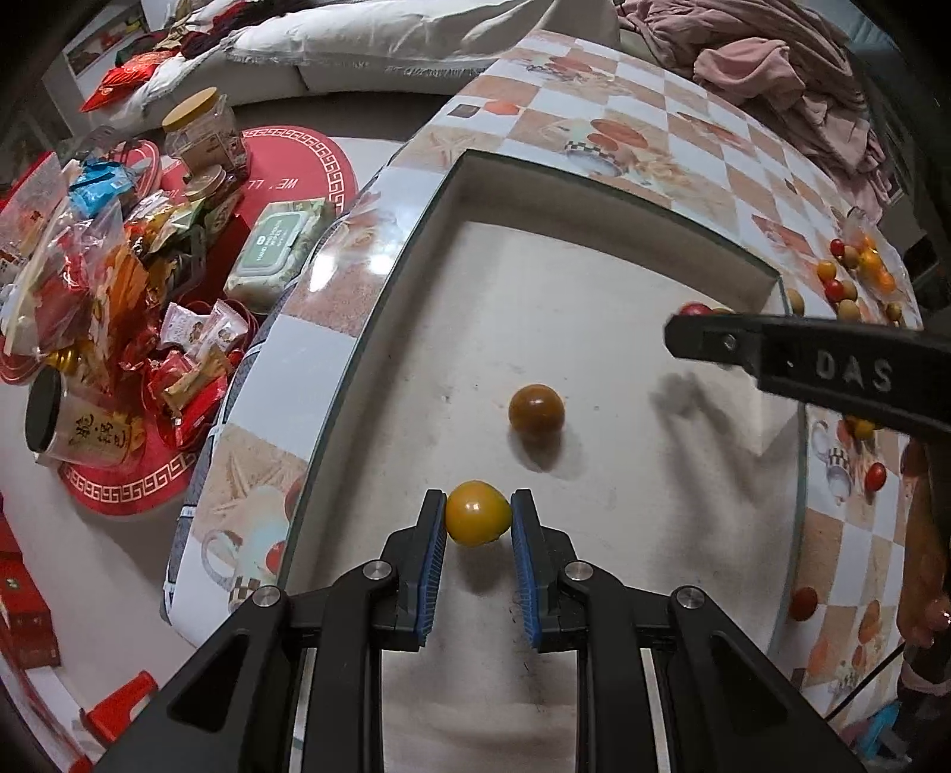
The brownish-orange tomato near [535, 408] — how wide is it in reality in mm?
About 22 mm.

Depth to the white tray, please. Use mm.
About 184 mm.

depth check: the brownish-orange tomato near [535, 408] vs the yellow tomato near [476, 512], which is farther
The brownish-orange tomato.

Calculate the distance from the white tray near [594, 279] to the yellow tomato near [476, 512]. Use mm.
About 141 mm.

